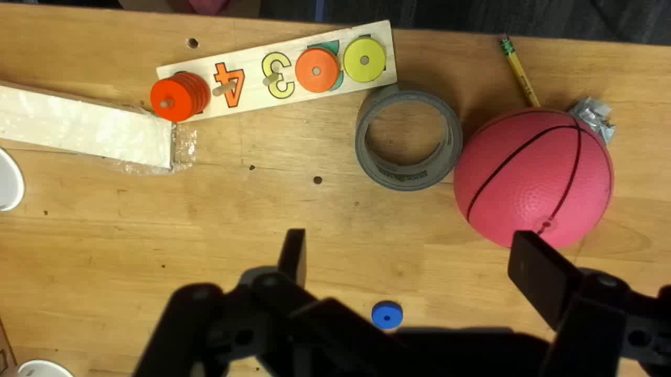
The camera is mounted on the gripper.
[request] From where the camera stands, is the ball at (534,165) or the pencil at (506,45) closer?
(A) the ball
(B) the pencil
[reply] (A) the ball
[request] What's the actual width across the tape at (415,177)?
(A) 4.3 cm
(B) 9.4 cm
[reply] (B) 9.4 cm
[request] Which lies at the greater depth: the tape at (415,177) or the blue disc at (388,312)?
(A) the blue disc
(B) the tape
[reply] (A) the blue disc
